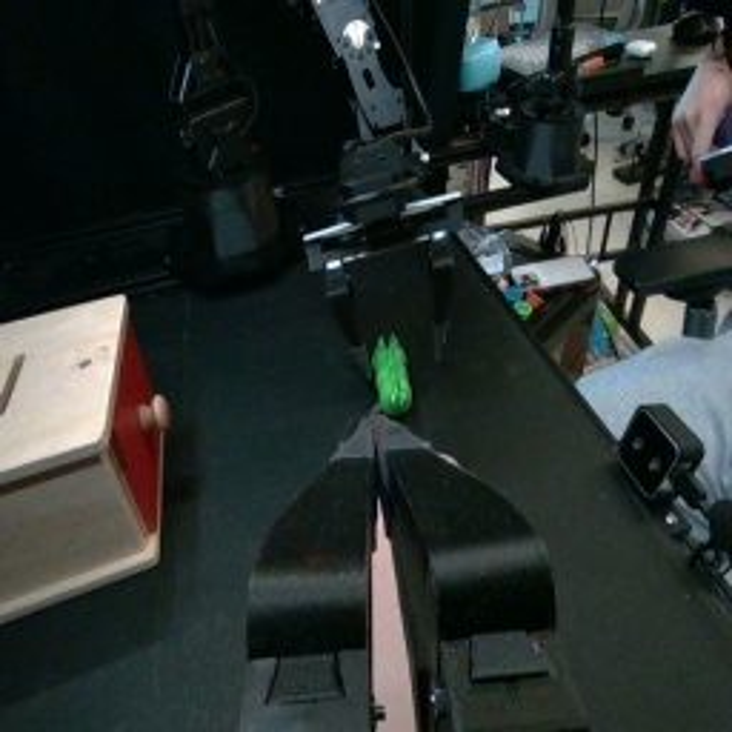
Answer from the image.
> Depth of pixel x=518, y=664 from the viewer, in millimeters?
About 71 mm.
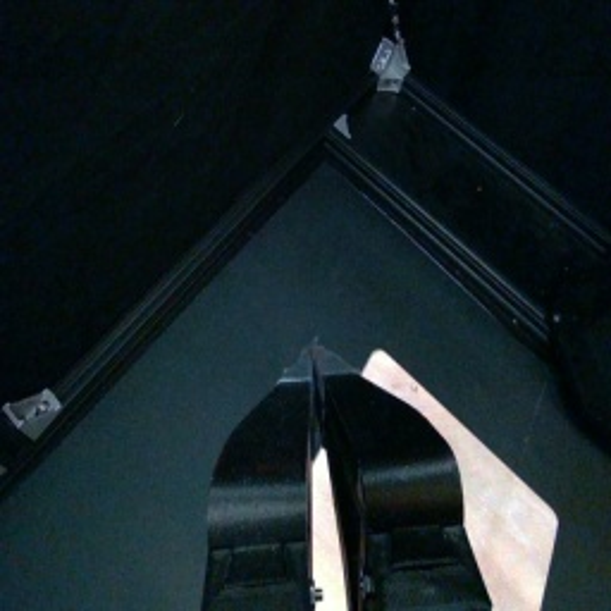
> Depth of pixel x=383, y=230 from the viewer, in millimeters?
About 451 mm.
